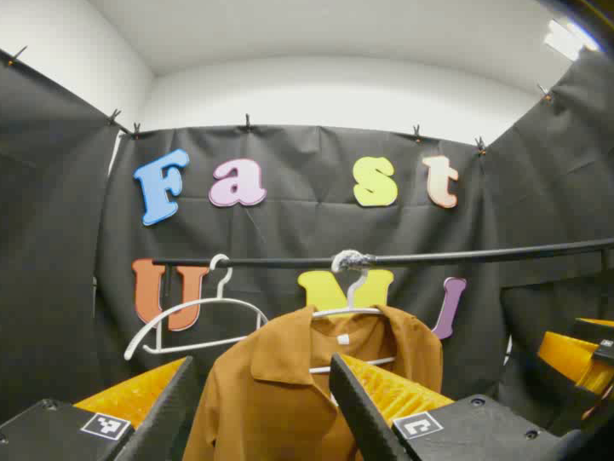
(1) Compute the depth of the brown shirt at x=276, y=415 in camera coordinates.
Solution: Maybe 25.0 centimetres.
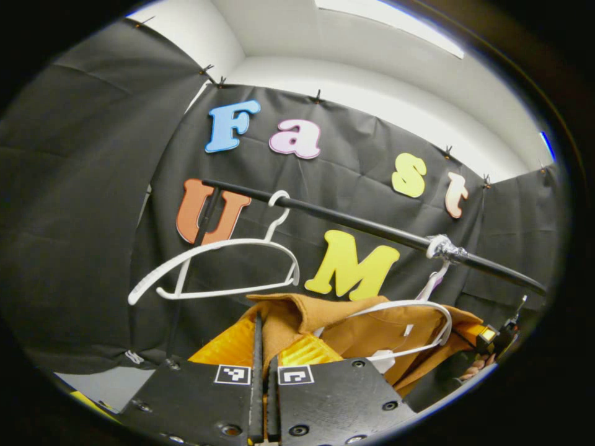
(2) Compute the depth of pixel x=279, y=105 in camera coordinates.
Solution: Maybe 74.1 centimetres.
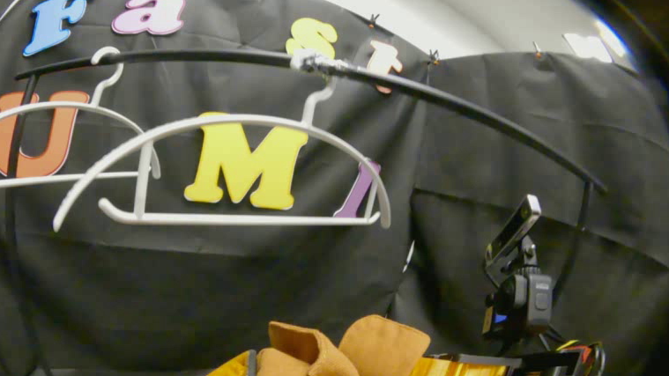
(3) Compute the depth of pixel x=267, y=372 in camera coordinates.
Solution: Maybe 9.4 centimetres.
